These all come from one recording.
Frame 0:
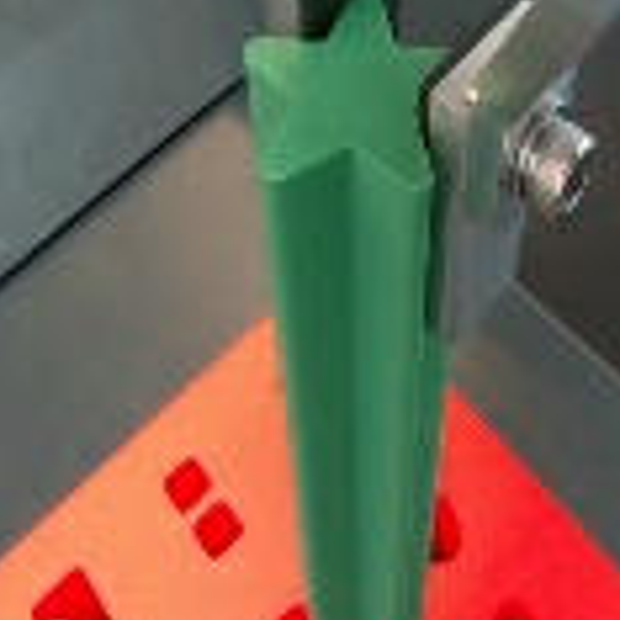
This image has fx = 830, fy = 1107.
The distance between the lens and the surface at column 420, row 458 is 6.5 inches.
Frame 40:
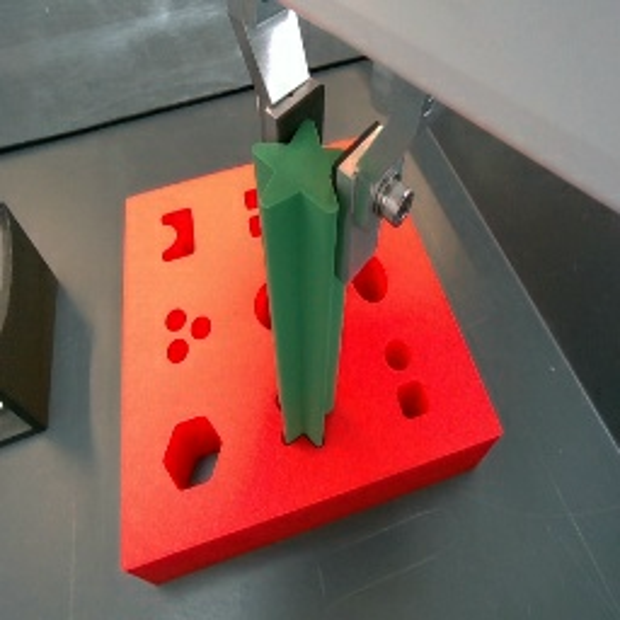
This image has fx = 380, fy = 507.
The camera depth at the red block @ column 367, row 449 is 9.0 inches.
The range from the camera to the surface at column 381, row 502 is 10.0 inches.
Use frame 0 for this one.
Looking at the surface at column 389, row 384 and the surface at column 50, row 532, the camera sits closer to the surface at column 389, row 384.
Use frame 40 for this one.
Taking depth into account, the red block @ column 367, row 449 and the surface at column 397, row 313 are 3.1 inches apart.
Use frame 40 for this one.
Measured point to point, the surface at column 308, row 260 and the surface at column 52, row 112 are 18.1 inches apart.
